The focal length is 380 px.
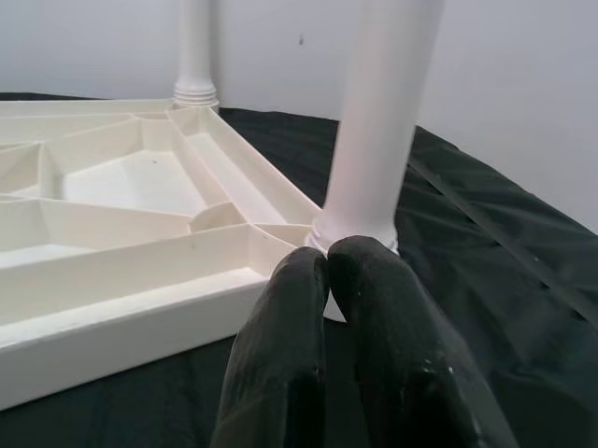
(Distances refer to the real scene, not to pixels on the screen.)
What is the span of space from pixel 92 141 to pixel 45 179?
0.207ft

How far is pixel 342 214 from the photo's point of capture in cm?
17.7

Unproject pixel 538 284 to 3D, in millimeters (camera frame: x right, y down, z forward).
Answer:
(149, 40, 232)

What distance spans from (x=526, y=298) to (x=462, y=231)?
7.9 centimetres

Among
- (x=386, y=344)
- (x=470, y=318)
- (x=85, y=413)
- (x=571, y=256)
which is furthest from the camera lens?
(x=571, y=256)

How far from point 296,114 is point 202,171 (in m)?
0.242

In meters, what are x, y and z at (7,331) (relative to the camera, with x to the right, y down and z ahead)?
(-0.126, 0.049, 0.163)

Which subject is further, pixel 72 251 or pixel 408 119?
pixel 72 251

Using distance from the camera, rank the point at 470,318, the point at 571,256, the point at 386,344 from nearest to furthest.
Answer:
the point at 386,344 → the point at 470,318 → the point at 571,256

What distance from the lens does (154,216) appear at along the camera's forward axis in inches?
8.84

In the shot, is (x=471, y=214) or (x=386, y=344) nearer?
(x=386, y=344)

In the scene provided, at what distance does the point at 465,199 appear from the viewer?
1.116ft

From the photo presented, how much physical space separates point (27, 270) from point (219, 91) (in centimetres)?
34.5

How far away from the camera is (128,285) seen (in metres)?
0.187

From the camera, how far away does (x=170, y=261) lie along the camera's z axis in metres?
0.195

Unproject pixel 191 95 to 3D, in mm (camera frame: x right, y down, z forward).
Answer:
(-119, -138, 418)

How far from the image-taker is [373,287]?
0.072 m

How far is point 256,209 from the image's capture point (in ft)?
0.889

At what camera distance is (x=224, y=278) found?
203mm

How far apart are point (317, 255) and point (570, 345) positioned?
0.568 ft

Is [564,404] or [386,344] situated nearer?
[386,344]

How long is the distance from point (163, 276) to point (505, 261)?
216 mm

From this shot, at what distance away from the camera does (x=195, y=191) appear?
0.961ft
